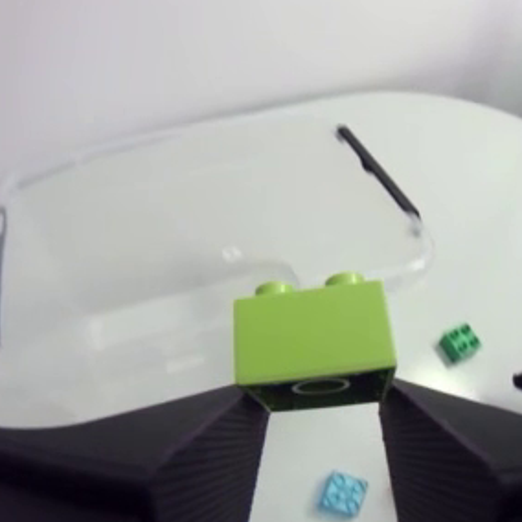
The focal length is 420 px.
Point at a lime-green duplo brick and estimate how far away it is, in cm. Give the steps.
Location: (311, 337)
Edges: (235, 351), (390, 334)
Span in the image = √((390 − 235)² + (351 − 334)²) = 156 px
Actual span ≈ 3.5 cm
Distance = focal length × actual span ÷ span in the image = 420 × 3.5 ÷ 156 = 9.4 cm
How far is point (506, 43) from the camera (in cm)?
86.0
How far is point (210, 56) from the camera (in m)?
0.533
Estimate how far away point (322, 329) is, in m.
0.092
